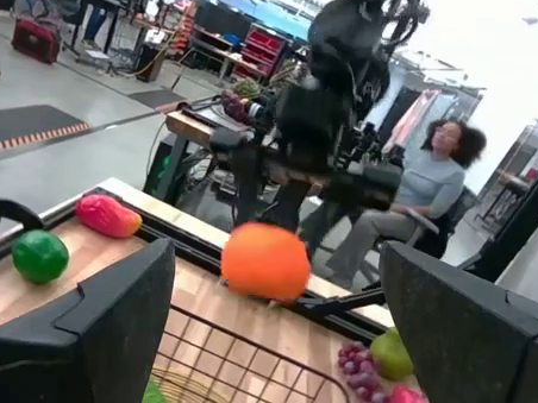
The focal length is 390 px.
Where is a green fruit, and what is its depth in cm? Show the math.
Position in the image: (39, 250)
Edges: (20, 237), (58, 274)
Size in pixels = √((58 − 20)² + (274 − 237)²) = 53 px
Physical size ≈ 7.5 cm
Depth = focal length × physical size / size in pixels = 390 × 7.5 / 53 = 55.2 cm
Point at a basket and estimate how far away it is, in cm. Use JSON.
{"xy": [214, 367], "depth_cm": 54.6}
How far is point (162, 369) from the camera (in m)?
0.507
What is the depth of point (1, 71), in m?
3.729
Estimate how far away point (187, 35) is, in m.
5.128
